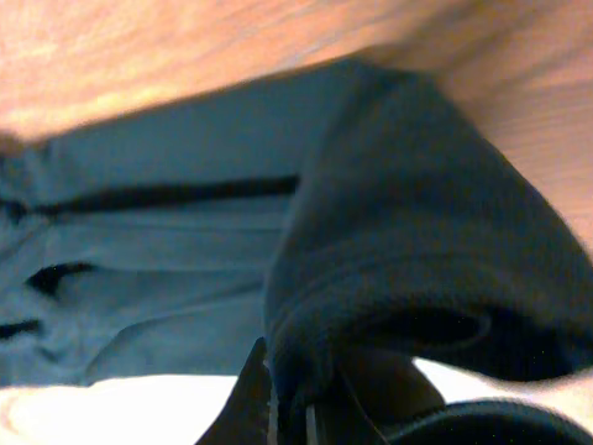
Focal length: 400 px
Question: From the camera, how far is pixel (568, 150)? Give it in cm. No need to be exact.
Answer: 20 cm.

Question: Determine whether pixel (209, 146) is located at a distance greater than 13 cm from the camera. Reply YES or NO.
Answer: YES.

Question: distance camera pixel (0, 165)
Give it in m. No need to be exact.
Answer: 0.28 m.

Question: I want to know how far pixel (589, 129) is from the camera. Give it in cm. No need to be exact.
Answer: 20 cm.

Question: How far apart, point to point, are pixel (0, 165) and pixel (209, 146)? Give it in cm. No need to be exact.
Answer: 16 cm.

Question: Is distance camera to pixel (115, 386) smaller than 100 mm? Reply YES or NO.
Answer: NO.

